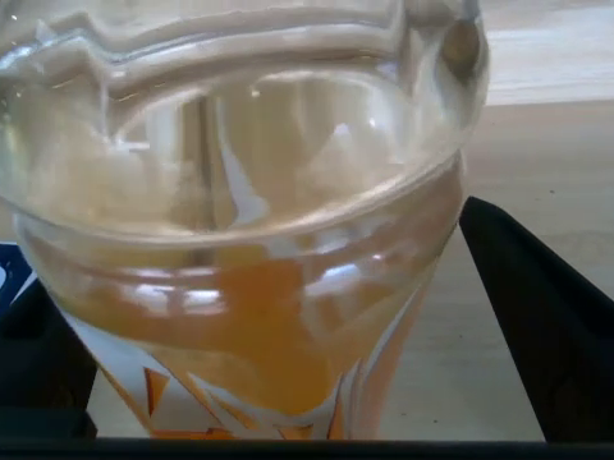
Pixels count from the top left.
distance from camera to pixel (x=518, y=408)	19.4 cm
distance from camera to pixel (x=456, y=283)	25.4 cm
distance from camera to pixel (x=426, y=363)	21.3 cm
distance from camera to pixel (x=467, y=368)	21.0 cm
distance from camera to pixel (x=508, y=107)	43.6 cm
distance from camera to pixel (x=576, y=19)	39.0 cm
